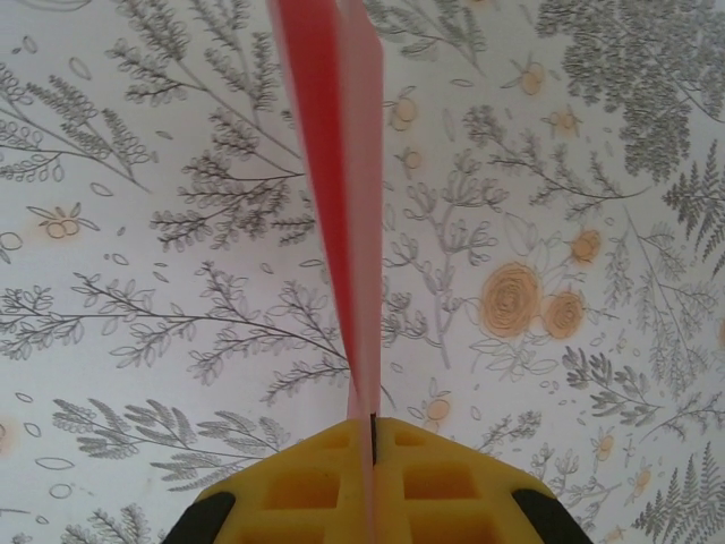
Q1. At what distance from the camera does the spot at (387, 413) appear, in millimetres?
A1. About 209 millimetres.

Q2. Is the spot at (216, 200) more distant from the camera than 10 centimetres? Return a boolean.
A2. True

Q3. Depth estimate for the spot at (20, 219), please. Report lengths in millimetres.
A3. About 137 millimetres.

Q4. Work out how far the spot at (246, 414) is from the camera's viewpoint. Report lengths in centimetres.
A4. About 18.0 centimetres.

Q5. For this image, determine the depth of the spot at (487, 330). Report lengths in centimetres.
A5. About 22.3 centimetres.

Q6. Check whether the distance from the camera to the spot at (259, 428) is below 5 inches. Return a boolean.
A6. False

